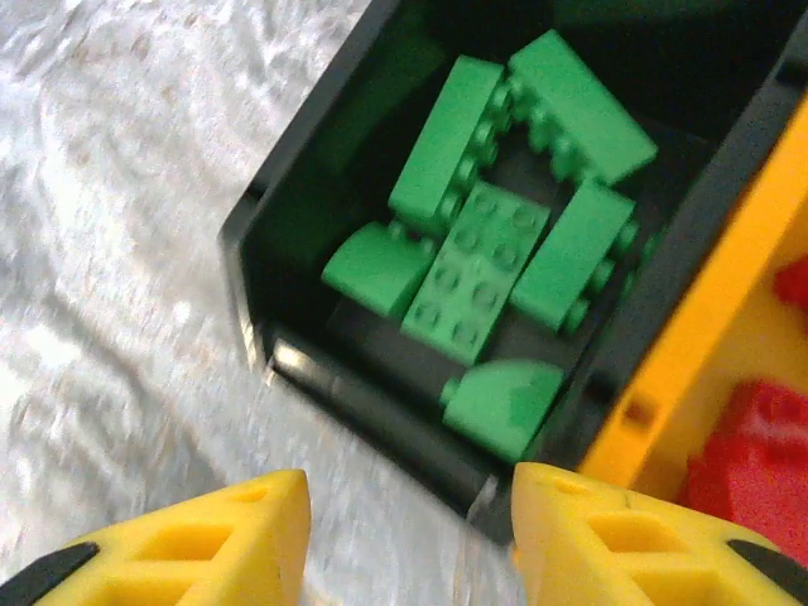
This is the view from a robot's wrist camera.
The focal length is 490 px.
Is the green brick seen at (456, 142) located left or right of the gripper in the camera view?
Right

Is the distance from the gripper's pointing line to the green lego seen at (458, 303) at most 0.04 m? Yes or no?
Yes

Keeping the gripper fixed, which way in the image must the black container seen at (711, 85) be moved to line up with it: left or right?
Left

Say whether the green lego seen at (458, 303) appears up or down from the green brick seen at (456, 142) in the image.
Down

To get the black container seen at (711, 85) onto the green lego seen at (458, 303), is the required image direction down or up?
Down

